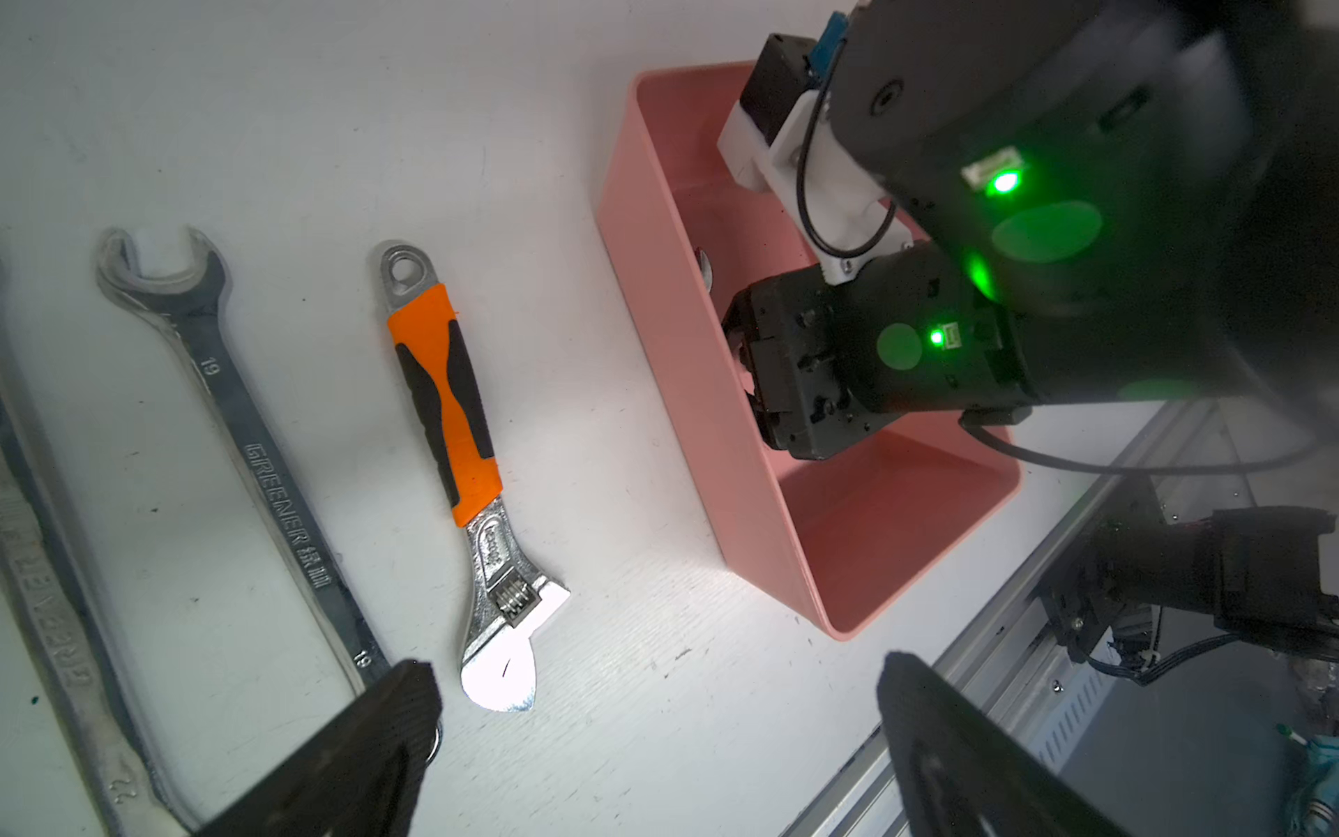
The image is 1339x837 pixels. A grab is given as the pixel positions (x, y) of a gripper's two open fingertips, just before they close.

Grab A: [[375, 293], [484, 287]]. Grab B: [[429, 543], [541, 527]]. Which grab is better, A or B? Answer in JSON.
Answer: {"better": "B", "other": "off_balance"}

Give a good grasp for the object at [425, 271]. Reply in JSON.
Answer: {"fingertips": [[413, 488], [520, 462]]}

